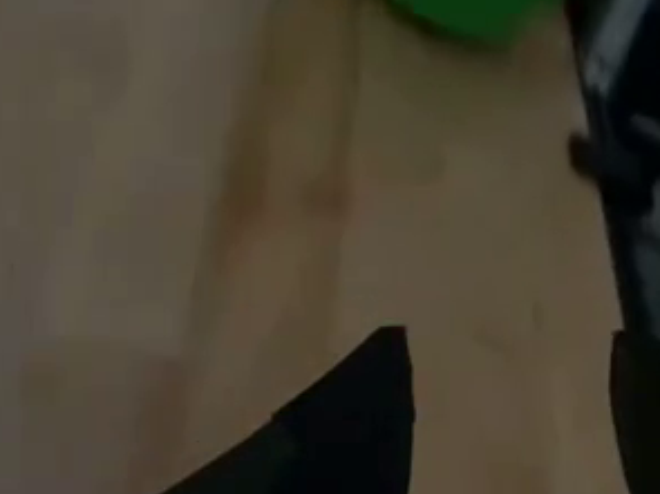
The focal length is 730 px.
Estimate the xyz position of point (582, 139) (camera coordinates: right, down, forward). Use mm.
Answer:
(144, -61, 396)

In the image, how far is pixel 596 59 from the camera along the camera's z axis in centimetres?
43.3

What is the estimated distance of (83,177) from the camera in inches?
9.93

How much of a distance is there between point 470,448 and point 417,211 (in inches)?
4.07

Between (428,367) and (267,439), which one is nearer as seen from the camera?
(267,439)

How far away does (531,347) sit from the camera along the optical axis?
0.30 meters

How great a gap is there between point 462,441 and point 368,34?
205 mm

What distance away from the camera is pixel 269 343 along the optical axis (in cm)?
24.8

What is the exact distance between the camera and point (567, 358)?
0.996 ft

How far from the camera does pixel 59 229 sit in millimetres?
239

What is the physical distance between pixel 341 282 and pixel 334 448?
20.4cm

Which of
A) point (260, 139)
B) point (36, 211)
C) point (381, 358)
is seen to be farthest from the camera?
point (260, 139)

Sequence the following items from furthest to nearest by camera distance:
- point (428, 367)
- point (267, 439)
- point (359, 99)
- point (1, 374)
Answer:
1. point (359, 99)
2. point (428, 367)
3. point (1, 374)
4. point (267, 439)

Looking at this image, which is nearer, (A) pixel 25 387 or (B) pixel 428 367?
(A) pixel 25 387

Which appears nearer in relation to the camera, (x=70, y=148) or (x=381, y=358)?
(x=381, y=358)

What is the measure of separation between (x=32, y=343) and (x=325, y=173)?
0.420 ft

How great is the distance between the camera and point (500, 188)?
344 millimetres

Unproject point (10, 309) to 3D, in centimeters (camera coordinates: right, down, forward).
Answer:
(-8.8, 1.8, 22.0)

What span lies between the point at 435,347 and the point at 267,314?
0.220 ft

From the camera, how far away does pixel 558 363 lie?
30.0 centimetres

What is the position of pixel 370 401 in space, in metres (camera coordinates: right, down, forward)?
(0.005, 0.017, 0.081)

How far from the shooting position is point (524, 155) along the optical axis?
367 millimetres

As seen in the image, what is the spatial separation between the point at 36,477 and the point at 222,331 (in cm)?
6.7
